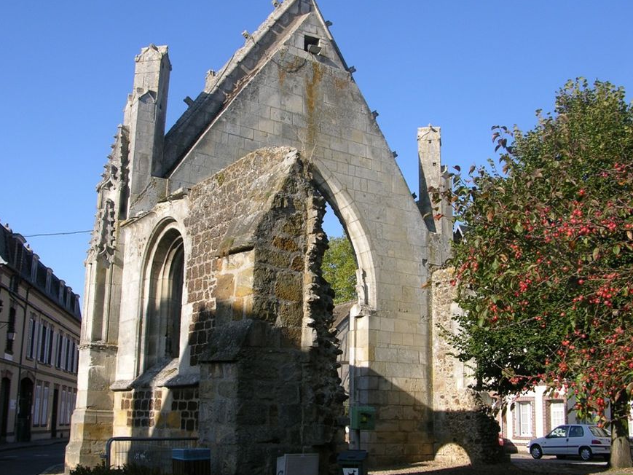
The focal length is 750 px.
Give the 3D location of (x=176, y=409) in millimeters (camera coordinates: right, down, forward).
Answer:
(-1966, 2422, 10502)

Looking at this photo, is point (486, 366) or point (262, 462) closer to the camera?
point (262, 462)

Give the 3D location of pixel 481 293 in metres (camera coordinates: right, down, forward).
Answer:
(2.53, 0.85, 11.59)

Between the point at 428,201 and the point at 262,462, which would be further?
the point at 428,201

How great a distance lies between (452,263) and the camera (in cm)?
918

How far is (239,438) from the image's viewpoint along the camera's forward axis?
7.11 meters

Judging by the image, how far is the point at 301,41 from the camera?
17.0m

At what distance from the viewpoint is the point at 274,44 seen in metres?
17.0

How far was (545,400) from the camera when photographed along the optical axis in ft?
110

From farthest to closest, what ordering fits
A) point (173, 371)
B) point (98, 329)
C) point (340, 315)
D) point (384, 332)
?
1. point (340, 315)
2. point (384, 332)
3. point (98, 329)
4. point (173, 371)

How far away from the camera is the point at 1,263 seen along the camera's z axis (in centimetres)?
2909

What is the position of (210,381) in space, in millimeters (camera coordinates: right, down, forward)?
(-1066, 1443, 7504)

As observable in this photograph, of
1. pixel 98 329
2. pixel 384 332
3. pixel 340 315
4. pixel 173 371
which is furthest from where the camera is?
pixel 340 315

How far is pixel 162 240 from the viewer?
12889mm

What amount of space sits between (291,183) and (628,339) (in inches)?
147

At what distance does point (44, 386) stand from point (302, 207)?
3222 cm

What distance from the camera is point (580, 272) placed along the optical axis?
6.79 metres

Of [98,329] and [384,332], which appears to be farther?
[384,332]

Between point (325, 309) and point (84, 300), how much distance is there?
7.18 meters

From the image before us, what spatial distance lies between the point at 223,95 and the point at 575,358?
11.0 metres

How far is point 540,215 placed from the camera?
7.17 meters

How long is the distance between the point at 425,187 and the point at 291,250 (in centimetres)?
1028

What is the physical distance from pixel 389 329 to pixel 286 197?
343 inches
